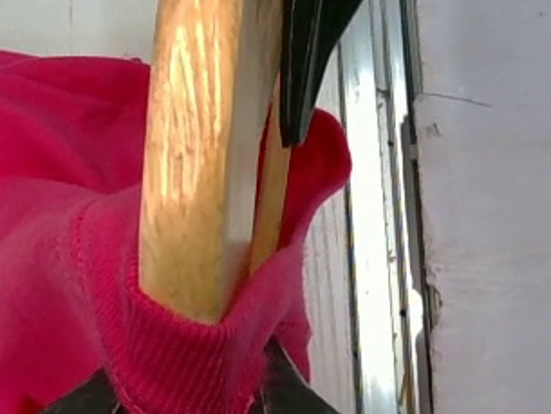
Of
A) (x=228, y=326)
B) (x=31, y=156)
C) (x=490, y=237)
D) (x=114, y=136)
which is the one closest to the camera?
(x=228, y=326)

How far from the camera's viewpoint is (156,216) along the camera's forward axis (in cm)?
9.8

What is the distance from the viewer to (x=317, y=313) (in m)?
0.395

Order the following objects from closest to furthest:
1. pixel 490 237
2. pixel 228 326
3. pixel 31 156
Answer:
pixel 228 326
pixel 31 156
pixel 490 237

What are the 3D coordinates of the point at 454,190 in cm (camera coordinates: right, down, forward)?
(10.2, -0.9, 41.6)

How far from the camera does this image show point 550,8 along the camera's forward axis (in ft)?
1.476

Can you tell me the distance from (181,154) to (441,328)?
325mm

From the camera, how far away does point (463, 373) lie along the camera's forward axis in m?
0.393

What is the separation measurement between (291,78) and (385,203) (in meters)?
0.257

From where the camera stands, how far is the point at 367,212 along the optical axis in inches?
16.19

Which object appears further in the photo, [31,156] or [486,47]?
[486,47]

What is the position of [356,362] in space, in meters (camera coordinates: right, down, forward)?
(0.045, 0.087, 0.392)

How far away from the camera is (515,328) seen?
0.402 metres

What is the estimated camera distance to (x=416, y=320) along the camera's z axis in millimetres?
399

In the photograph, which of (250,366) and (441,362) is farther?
(441,362)

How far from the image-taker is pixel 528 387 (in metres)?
0.395

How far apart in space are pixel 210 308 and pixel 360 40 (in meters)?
0.358

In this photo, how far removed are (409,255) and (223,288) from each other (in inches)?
12.52

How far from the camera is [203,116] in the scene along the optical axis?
0.101 m

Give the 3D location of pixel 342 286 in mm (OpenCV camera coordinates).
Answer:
(37, 45, 400)

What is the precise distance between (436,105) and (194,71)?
0.342 m

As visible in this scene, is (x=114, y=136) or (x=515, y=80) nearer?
(x=114, y=136)

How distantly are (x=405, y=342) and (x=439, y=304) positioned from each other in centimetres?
2.9
